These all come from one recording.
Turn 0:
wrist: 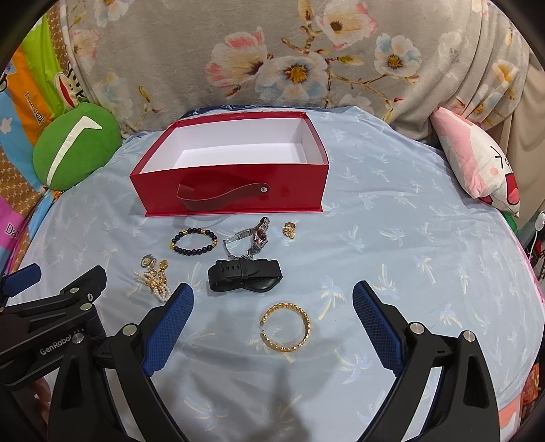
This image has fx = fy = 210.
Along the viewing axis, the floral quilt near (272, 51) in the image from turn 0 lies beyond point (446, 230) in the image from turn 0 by 9.9cm.
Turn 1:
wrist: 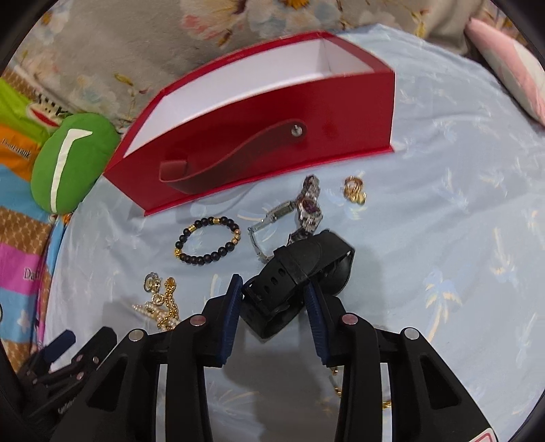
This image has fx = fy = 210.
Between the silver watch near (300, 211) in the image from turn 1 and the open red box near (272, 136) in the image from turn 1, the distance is 6.9cm.
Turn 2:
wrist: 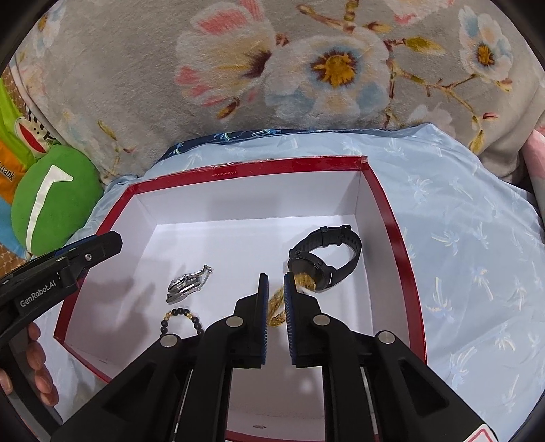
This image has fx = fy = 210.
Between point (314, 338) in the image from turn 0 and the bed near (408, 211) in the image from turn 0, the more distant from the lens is the bed near (408, 211) in the image from turn 0.
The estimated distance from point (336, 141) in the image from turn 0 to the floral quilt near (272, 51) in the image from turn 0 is 31.3cm.
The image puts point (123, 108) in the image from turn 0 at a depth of 49.4cm.
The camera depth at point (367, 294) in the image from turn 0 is 9.4cm.
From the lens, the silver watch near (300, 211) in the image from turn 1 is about 17.1cm away.
